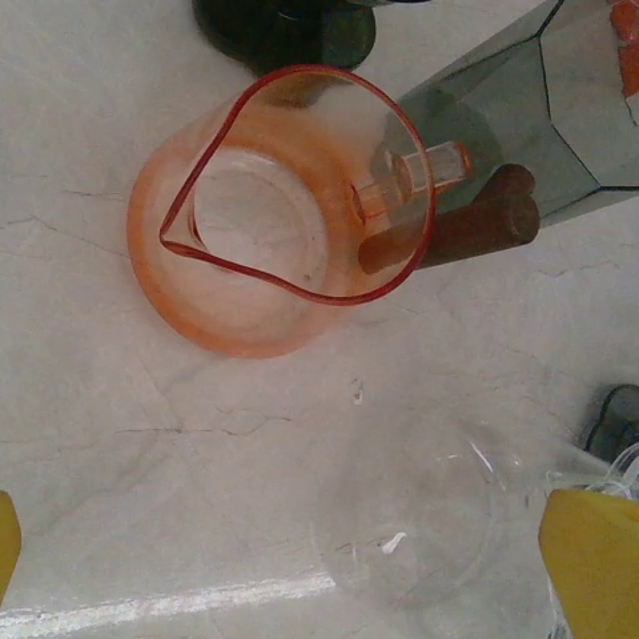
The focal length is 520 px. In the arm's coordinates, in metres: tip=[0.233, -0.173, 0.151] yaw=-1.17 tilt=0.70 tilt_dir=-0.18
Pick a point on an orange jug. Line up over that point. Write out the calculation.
Orange jug: pixel (256, 226)
Where the gripper would land: (140, 443)
Offset right in the image ≈ 0.050 m
Offset up in the image ≈ 0.095 m
Image right, in the arm's axes = (cos(yaw), sin(yaw)) = (cos(-1.17), sin(-1.17)) = (0.390, -0.921)
Image up, in the arm's axes = (-sin(yaw), cos(yaw)) = (0.921, 0.390)
Move = offset right · image right + offset up · image up = 0.050 · (0.390, -0.921) + 0.095 · (0.921, 0.390) = (0.107, -0.009) m
Goal = tip + move = (0.233, -0.173) + (0.107, -0.009) = (0.340, -0.182) m
Length of the move = √(0.107² + (-0.009)²) = 0.107 m
Already lined up (within 0.02 m)? 0.107 ≥ 0.02, so no
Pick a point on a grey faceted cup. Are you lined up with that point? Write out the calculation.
Grey faceted cup: pixel (562, 120)
Where the gripper would land: (140, 443)
Offset right in the image ≈ 0.129 m
Offset up in the image ≈ 0.117 m
Image right, in the arm's axes = (cos(yaw), sin(yaw)) = (cos(-1.17), sin(-1.17)) = (0.390, -0.921)
Image up, in the arm's axes = (-sin(yaw), cos(yaw)) = (0.921, 0.390)
Move = offset right · image right + offset up · image up = 0.129 · (0.390, -0.921) + 0.117 · (0.921, 0.390) = (0.158, -0.073) m
Goal = tip + move = (0.233, -0.173) + (0.158, -0.073) = (0.391, -0.246) m
Length of the move = √(0.158² + (-0.073)²) = 0.174 m
Lined up (within 0.02 m)? 0.174 ≥ 0.02, so no
